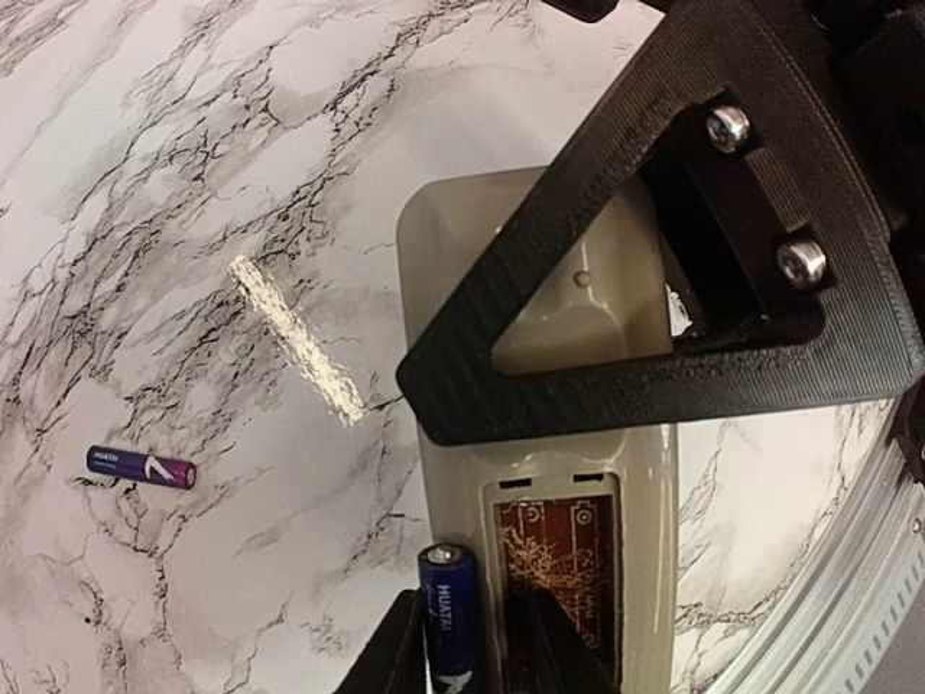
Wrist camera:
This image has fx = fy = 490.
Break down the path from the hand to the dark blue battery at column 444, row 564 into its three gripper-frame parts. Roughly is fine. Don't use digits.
One centimetre to the left, two centimetres up, zero centimetres back
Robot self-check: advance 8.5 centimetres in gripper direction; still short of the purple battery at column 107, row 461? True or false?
False
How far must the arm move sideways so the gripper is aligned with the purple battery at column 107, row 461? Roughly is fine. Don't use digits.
Thirteen centimetres to the left
